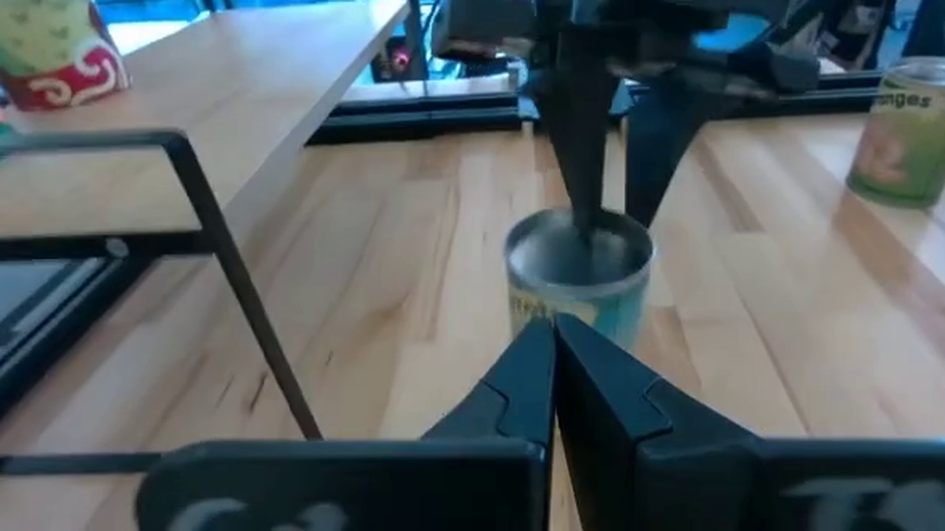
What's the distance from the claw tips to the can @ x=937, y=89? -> 407 mm, roughly.
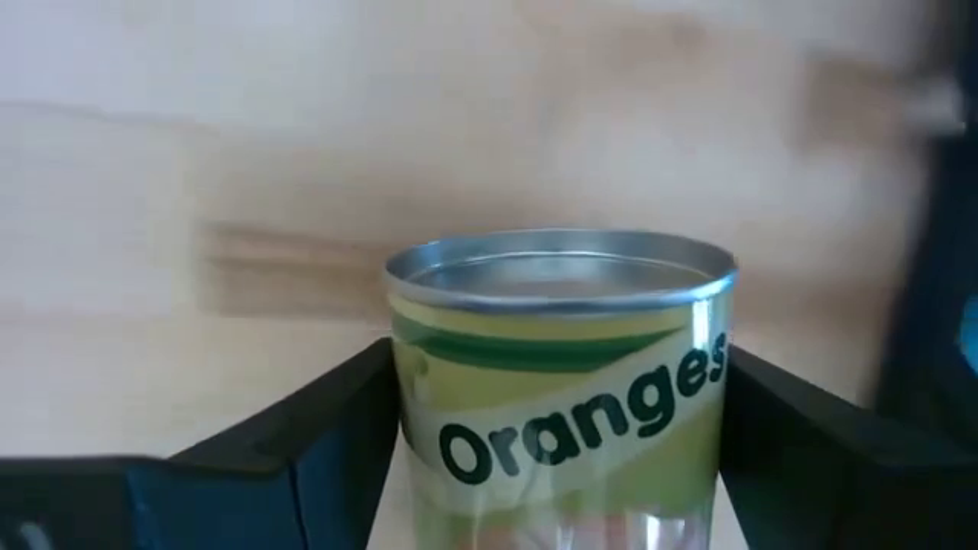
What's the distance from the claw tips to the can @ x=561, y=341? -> 42 mm, roughly.
